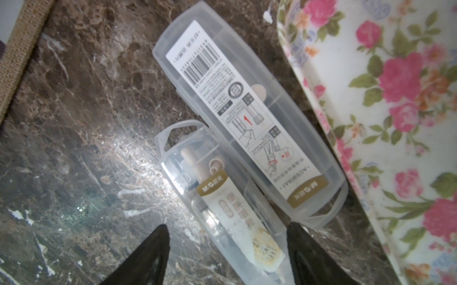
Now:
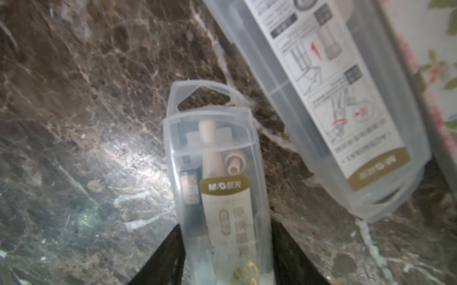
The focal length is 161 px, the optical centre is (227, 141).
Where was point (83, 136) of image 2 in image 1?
[102, 143]
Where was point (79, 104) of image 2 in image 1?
[103, 120]
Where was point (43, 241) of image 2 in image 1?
[62, 216]
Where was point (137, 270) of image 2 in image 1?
[128, 250]
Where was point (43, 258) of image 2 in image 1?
[59, 230]
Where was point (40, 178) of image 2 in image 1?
[68, 168]
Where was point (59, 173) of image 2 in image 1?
[82, 167]
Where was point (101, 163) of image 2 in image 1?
[112, 164]
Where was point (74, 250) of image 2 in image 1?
[84, 226]
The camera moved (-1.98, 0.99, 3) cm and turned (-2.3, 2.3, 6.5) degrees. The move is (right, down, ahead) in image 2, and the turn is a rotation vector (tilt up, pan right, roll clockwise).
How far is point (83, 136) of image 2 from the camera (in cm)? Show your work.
Same point in image 1: (102, 143)
Lens distortion: small
Corrected for the turn = (102, 143) rotated by (2.3, -2.3, -6.5) degrees = (92, 151)
Shift in y = 151 - 136 = 15 px
Pixels from centre = 151 - 141 = 10 px
Depth = (focal length × move down - pixels from centre × move ahead) / shift = (161 × 0.99 - 10 × 3) / 15 = (159.39 - 30) / 15 = 129.39 / 15 = 8.6 cm
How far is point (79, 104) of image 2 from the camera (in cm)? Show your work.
Same point in image 1: (103, 120)
Lens distortion: small
Corrected for the turn = (103, 120) rotated by (2.3, -2.3, -6.5) degrees = (90, 128)
Shift in y = 128 - 104 = 24 px
Pixels from centre = 128 - 141 = -13 px
Depth = (focal length × move down - pixels from centre × move ahead) / shift = (161 × 0.99 - (-13) × 3) / 24 = (159.39 - (-39)) / 24 = 198.39 / 24 = 8.3 cm
